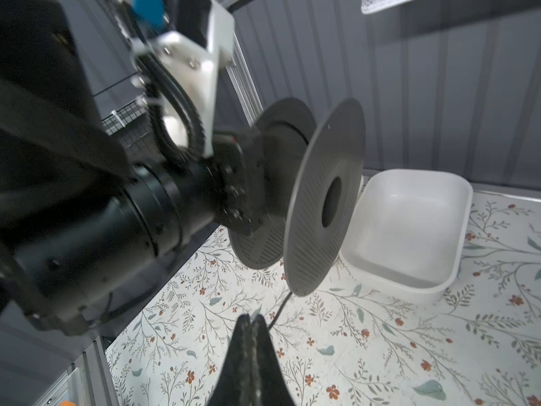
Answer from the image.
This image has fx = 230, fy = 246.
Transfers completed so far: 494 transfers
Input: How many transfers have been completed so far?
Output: So far, 494 transfers have been completed.
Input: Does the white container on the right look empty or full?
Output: It looks empty
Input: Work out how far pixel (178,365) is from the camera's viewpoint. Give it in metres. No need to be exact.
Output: It's about 0.44 metres away.
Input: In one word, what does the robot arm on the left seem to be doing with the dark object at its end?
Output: Holding
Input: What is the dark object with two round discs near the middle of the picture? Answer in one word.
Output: Spool
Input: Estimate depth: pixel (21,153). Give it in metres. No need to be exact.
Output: 0.07 metres.
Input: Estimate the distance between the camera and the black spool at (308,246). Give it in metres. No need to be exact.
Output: Roughly 0.22 metres from the viewpoint.
